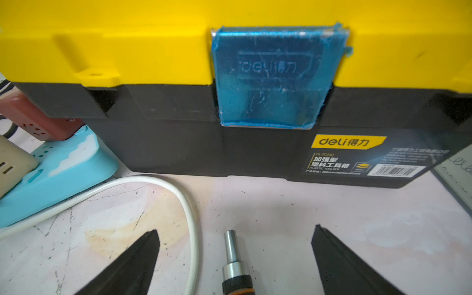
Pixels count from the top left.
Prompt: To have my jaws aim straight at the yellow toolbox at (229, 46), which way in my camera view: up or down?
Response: up

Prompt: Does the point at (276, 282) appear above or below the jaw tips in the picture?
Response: below

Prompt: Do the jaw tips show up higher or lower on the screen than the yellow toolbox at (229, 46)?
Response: lower

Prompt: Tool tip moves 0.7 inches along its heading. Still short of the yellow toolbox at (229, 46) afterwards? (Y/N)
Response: Y

